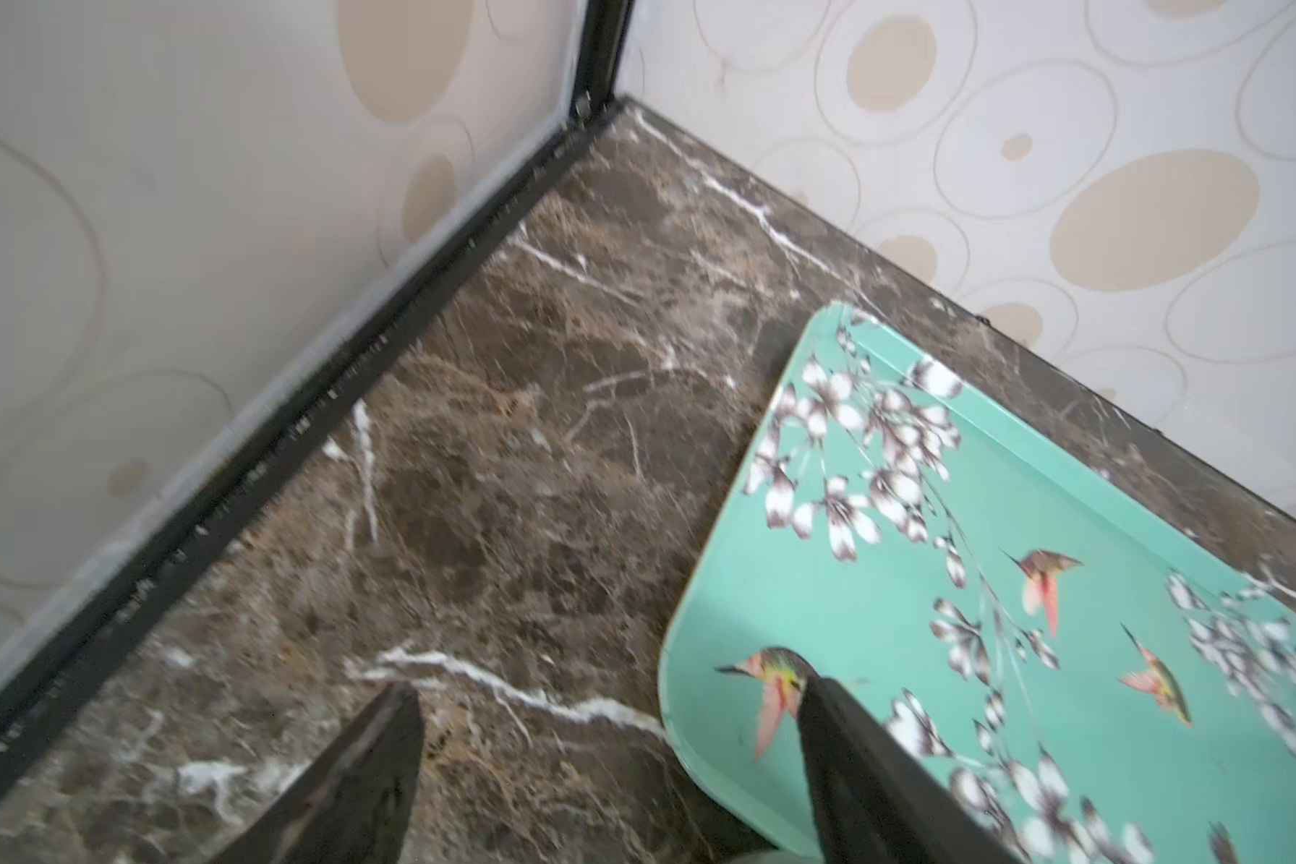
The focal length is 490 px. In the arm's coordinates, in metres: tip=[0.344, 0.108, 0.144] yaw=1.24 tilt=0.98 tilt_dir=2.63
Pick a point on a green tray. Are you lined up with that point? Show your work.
Green tray: pixel (1115, 751)
Where the gripper would land if lowered straight down: (521, 715)
Gap right in the picture: about 0.333 m
Gap up in the picture: about -0.018 m
Picture right, in the arm's axes = (cos(yaw), sin(yaw)) = (cos(1.24), sin(1.24)) = (0.325, 0.946)
Picture up, in the arm's axes = (-sin(yaw), cos(yaw)) = (-0.946, 0.325)
Move = gap right * picture right + gap up * picture up = 0.333 * (0.325, 0.946) + (-0.018) * (-0.946, 0.325) = (0.125, 0.309) m
New position = tip + move = (0.344, 0.108) + (0.125, 0.309) = (0.469, 0.417) m
Length of the move = sqrt(0.125^2 + 0.309^2) = 0.333 m
Lined up (within 0.02 m)? 0.333 >= 0.02, so no
